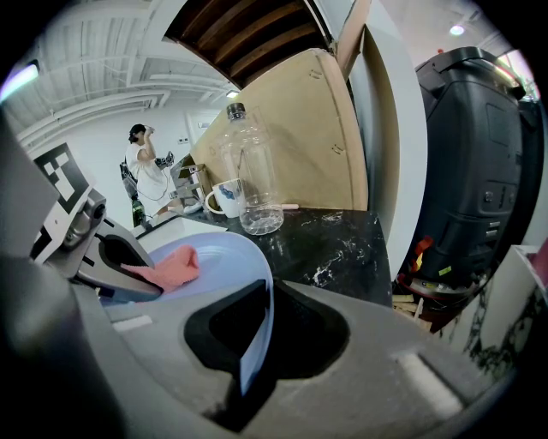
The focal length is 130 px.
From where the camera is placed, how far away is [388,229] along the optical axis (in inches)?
15.59

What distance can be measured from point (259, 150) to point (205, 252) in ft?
0.577

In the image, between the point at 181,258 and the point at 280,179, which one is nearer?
the point at 181,258

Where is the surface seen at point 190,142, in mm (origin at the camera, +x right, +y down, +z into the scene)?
(-1655, -1539, 2189)

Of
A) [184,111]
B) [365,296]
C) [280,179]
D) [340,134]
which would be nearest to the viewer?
[365,296]

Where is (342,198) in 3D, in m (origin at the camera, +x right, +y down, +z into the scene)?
(0.142, -0.039, 0.238)

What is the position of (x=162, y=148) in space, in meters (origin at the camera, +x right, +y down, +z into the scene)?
(-1.980, -1.256, 1.776)

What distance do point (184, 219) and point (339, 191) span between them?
543 mm

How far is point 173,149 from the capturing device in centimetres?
194.5

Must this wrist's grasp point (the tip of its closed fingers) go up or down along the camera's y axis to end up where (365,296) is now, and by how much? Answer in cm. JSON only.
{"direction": "down", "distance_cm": 2.1}

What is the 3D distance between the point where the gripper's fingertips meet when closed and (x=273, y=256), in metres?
0.072

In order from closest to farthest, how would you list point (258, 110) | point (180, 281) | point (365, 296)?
point (365, 296), point (180, 281), point (258, 110)

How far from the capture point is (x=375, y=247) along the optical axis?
14.2cm

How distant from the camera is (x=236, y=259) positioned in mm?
160

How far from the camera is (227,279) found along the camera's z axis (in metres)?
0.150

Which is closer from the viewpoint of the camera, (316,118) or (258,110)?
(316,118)

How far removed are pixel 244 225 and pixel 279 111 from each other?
0.721 ft

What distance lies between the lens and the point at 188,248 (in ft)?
0.516

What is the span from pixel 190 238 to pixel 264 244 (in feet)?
0.394

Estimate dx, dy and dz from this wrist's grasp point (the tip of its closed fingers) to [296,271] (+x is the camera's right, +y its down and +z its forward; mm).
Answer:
(37, 11, 40)

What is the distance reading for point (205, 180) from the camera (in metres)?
0.426

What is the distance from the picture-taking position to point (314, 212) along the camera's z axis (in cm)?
26.9

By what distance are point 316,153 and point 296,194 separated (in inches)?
3.98

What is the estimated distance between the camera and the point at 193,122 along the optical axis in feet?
7.024

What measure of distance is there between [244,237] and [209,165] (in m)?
0.362

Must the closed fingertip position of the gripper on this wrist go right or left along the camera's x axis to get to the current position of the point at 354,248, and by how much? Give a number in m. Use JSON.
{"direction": "right", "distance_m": 0.118}

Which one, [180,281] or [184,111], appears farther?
[184,111]
